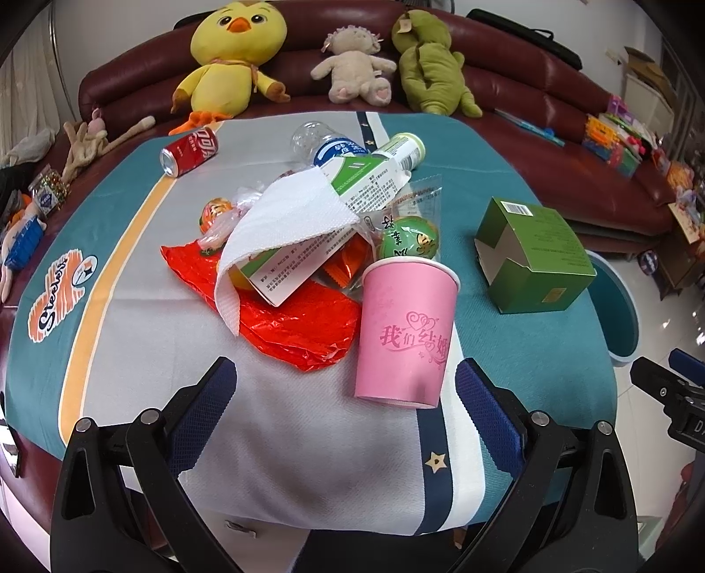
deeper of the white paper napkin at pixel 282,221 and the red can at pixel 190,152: The red can
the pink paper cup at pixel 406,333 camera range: 6 inches
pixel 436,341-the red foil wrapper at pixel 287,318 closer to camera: Pixel 436,341
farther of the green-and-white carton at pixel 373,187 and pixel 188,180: Pixel 188,180
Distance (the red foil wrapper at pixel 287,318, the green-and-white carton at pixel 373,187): 5 inches
